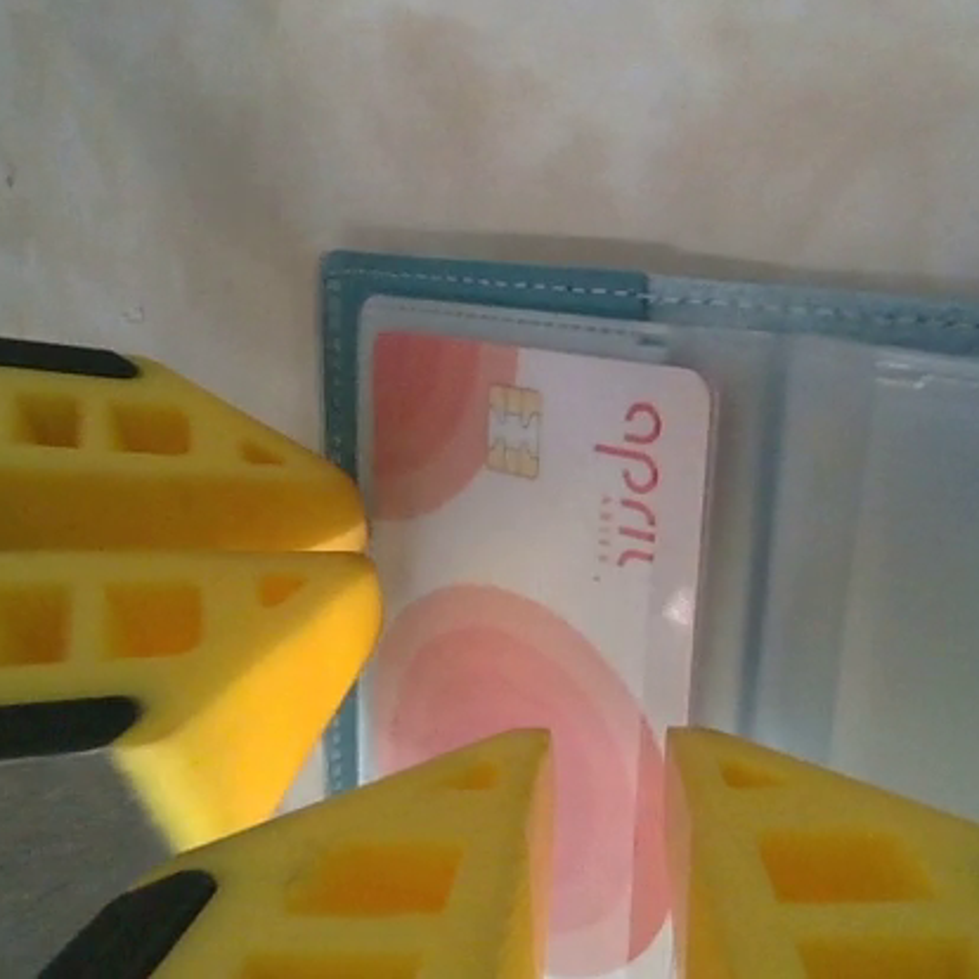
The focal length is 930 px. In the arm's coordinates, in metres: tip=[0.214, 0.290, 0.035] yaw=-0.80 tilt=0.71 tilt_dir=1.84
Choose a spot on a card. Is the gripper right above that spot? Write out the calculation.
Card: pixel (535, 476)
Spot straight below the gripper: (713, 703)
Error right in the image ≈ -0.026 m
Error up in the image ≈ 0.025 m
Image right, in the arm's axes = (cos(yaw), sin(yaw)) = (cos(-0.80), sin(-0.80)) = (0.697, -0.717)
Image up, in the arm's axes = (-sin(yaw), cos(yaw)) = (0.717, 0.697)
Move = error right · image right + error up · image up = -0.026 · (0.697, -0.717) + 0.025 · (0.717, 0.697) = (0.000, 0.036) m
Goal = tip + move = (0.214, 0.290) + (0.000, 0.036) = (0.214, 0.326) m
Length of the move = √(0.000² + 0.036²) = 0.036 m
Lined up (within 0.02 m)? 0.036 ≥ 0.02, so no
